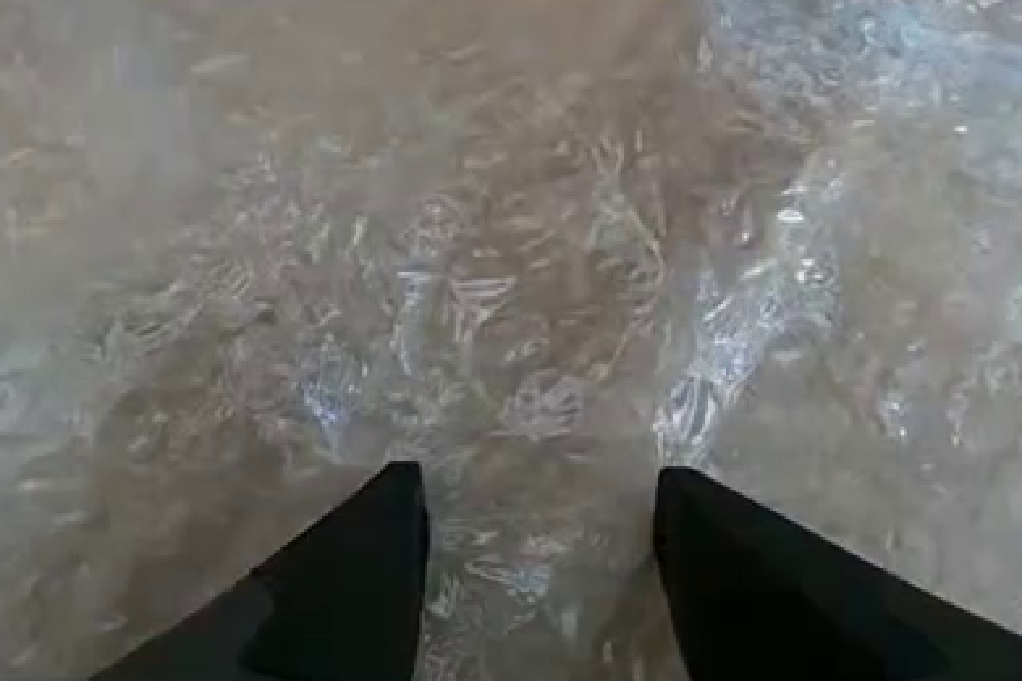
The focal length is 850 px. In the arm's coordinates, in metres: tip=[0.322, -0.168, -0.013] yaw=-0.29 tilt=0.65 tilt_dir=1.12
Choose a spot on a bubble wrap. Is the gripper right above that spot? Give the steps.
Bubble wrap: pixel (184, 195)
Where the gripper would land: (551, 507)
Error right in the picture ≈ -0.050 m
Error up in the picture ≈ 0.042 m
Picture right, in the arm's axes = (cos(yaw), sin(yaw)) = (cos(-0.29), sin(-0.29)) = (0.958, -0.286)
Picture up, in the arm's axes = (-sin(yaw), cos(yaw)) = (0.286, 0.958)
Move = error right × picture right + error up × picture up = -0.050 × (0.958, -0.286) + 0.042 × (0.286, 0.958) = (-0.036, 0.055) m
New position = tip + move = (0.322, -0.168) + (-0.036, 0.055) = (0.286, -0.113) m
Length of the move = √((-0.036)² + 0.055²) = 0.066 m
Lined up (within 0.02 m)? 0.066 ≥ 0.02, so no
